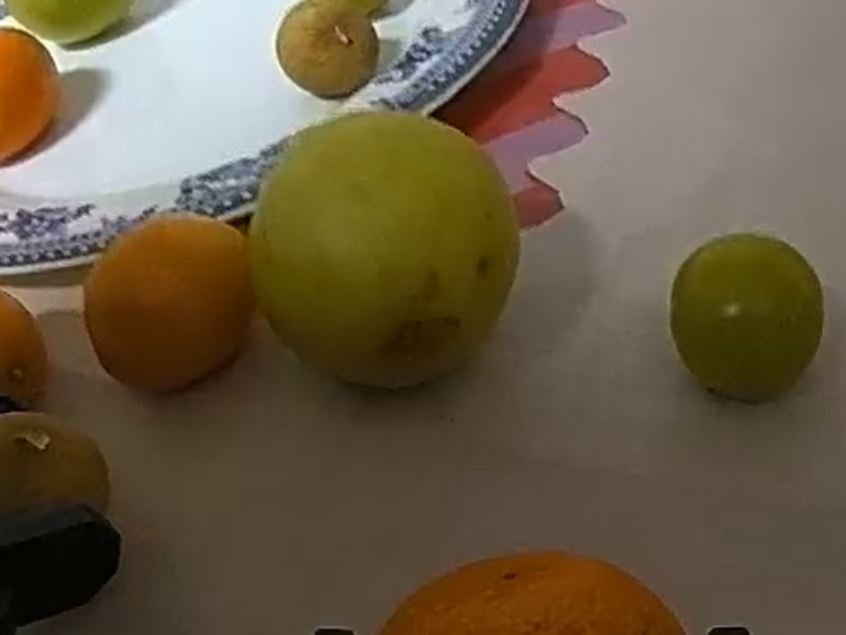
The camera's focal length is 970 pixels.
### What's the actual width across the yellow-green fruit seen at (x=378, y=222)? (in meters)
0.047 m

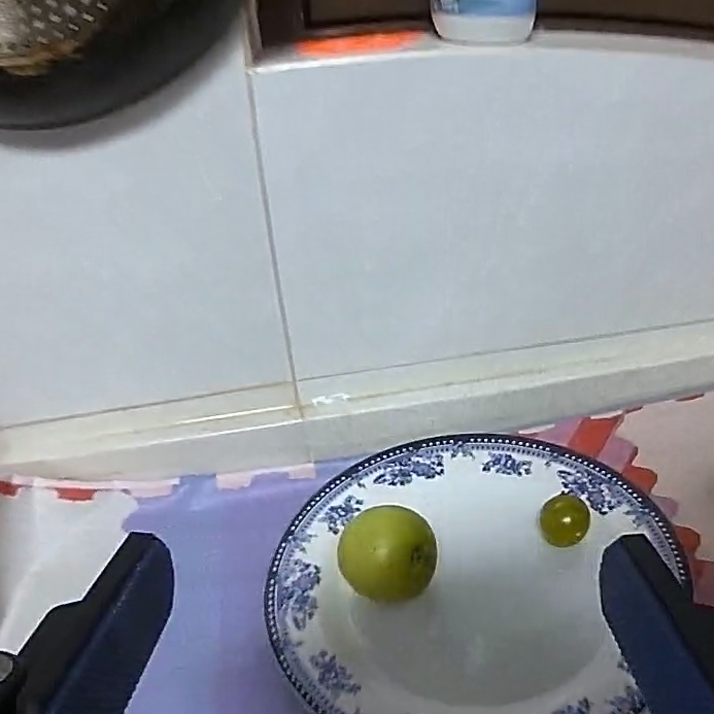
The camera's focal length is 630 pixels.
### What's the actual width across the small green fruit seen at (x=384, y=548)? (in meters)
0.049 m

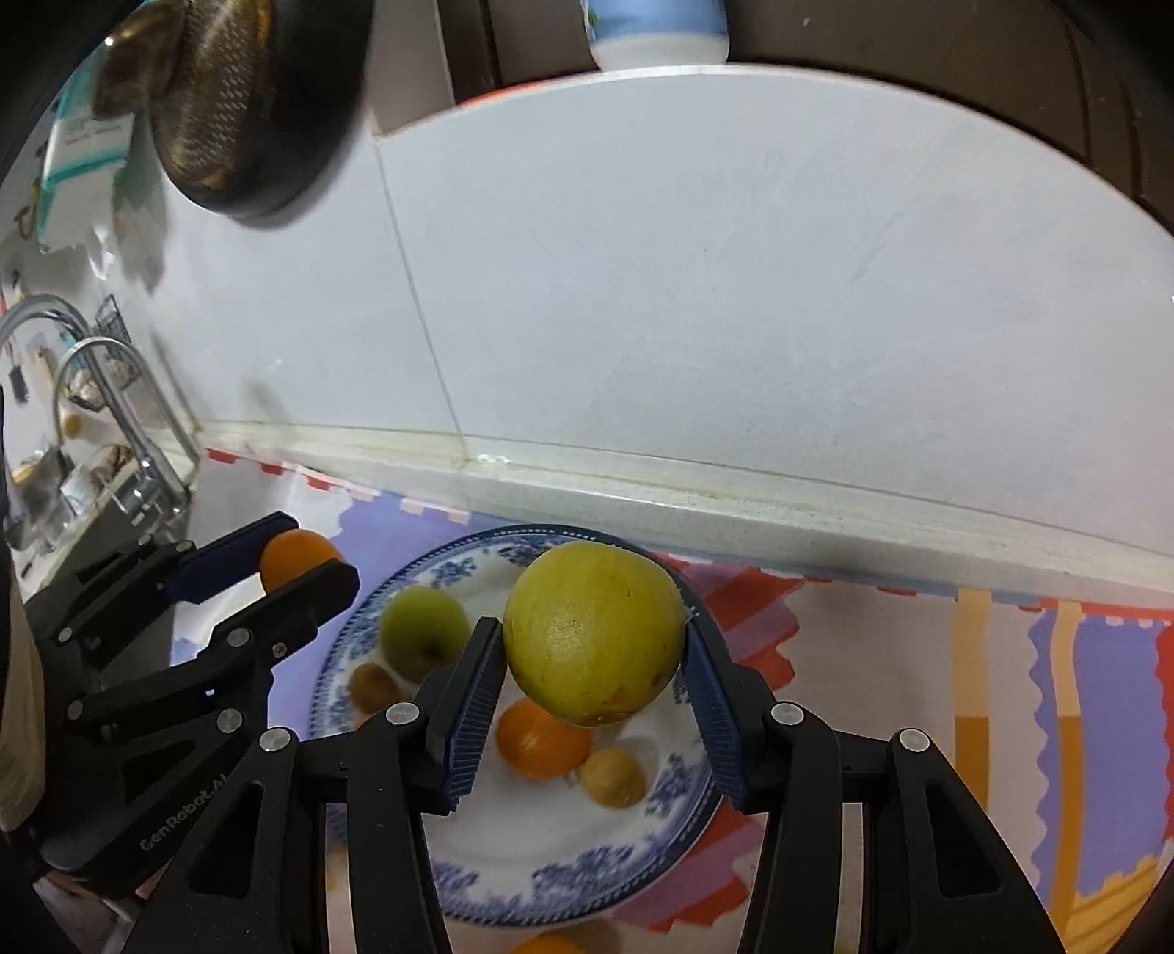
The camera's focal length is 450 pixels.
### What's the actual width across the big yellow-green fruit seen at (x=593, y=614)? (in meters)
0.046 m

